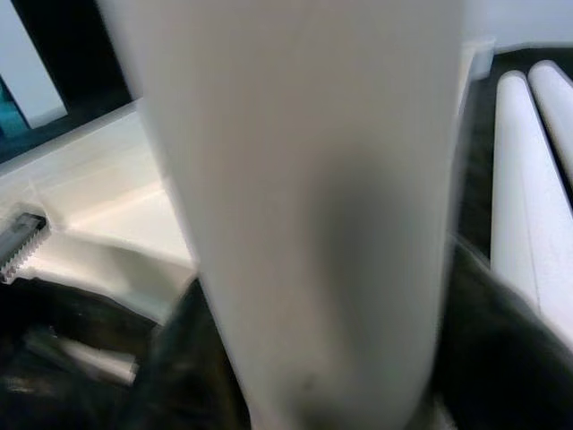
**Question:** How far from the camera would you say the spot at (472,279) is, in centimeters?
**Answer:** ~6.3cm

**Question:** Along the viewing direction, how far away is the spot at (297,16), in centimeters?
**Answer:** ~4.9cm

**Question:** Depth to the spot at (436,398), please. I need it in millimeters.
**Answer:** ~63mm

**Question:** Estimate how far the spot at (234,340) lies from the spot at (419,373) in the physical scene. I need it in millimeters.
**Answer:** ~32mm

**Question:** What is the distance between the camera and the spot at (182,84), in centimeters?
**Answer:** ~5.8cm

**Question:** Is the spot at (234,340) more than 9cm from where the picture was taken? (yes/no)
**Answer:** No

